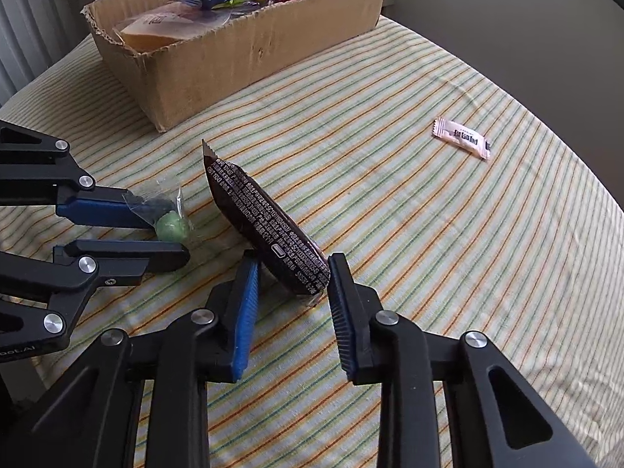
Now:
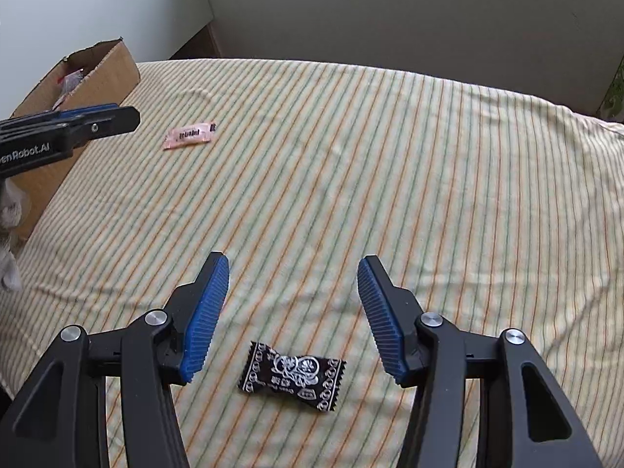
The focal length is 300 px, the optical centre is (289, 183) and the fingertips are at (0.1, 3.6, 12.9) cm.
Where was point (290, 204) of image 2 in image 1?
[549, 273]
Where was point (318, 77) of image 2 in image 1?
[563, 154]
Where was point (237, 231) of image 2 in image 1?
[513, 281]
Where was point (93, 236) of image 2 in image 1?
[323, 196]
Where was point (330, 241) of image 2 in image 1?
[566, 321]
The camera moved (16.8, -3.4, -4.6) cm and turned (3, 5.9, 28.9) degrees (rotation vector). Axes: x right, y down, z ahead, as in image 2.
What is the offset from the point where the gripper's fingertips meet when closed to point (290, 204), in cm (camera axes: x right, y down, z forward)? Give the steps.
Match in image 1: (549, 273)
Lens distortion: too large to triangulate
Estimated depth ≈ 19.9 cm
Right of the camera = (x - centre x) * depth / focal length = (290 - 289) * 19.9 / 300 = 0.1 cm
Down from the camera = (y - centre y) * depth / focal length = (204 - 183) * 19.9 / 300 = 1.4 cm
From the fingertips = (right, down, depth) - fingertips = (0.1, 1.4, 19.9) - (0.1, 3.6, 12.9) = (0.0, -2.2, 7.0) cm
Between the fingers? no
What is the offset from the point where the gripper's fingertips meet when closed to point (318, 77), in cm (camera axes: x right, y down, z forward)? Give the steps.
Match in image 1: (563, 154)
Lens distortion: too large to triangulate
Estimated depth ≈ 26.8 cm
Right of the camera ≈ 2.8 cm
Down from the camera ≈ -9.9 cm
From the fingertips = (right, down, depth) - fingertips = (2.8, -9.9, 26.8) - (0.1, 3.6, 12.9) = (2.7, -13.5, 13.9) cm
Between the fingers? no
